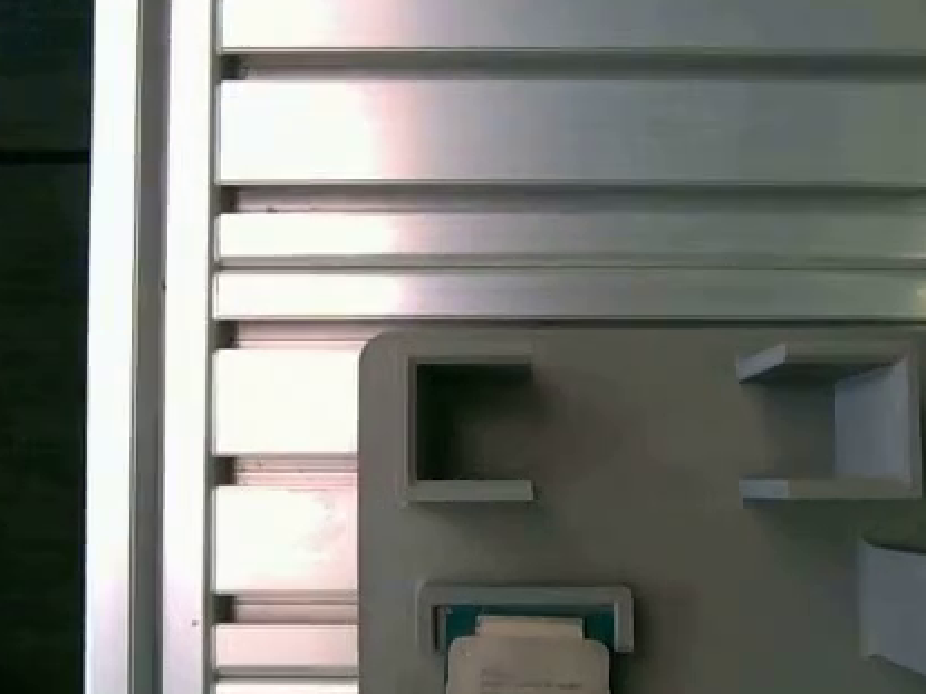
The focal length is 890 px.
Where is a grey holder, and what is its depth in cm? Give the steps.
Position in the image: (857, 454)
Opposite edges: (828, 344), (828, 498)
Apparent size = 498 - 344 = 154 px
Real size ≈ 3.7 cm
Distance from the camera = focal length × real size / apparent size = 890 × 3.7 / 154 = 21.4 cm
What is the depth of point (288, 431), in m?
0.259
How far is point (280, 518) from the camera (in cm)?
25.8
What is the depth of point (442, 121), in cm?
26.1
